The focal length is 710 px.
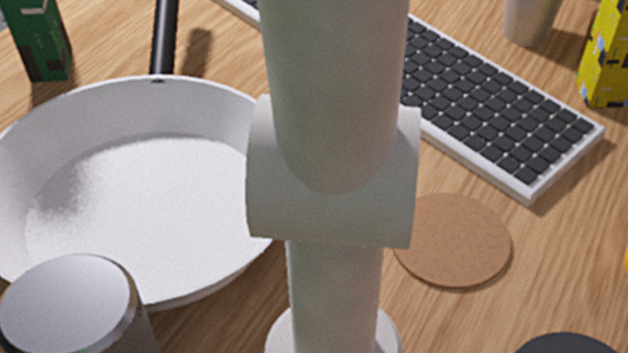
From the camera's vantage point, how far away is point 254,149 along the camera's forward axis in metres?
0.32

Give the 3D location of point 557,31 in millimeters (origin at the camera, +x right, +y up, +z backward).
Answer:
(273, 164, -782)

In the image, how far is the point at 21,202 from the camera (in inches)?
23.46

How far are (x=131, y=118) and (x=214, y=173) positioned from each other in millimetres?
92

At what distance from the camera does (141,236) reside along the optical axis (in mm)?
578

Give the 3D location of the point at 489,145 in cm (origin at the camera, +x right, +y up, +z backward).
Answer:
(15.8, 2.9, -62.9)

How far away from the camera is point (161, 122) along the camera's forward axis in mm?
660

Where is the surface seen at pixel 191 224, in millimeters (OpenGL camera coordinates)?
(-96, -39, -587)

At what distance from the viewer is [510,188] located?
601 mm

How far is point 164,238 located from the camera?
1.893ft

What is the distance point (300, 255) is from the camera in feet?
1.20

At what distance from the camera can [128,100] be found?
65.2 centimetres

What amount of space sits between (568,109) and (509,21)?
136 millimetres

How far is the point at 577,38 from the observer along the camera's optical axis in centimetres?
77.3
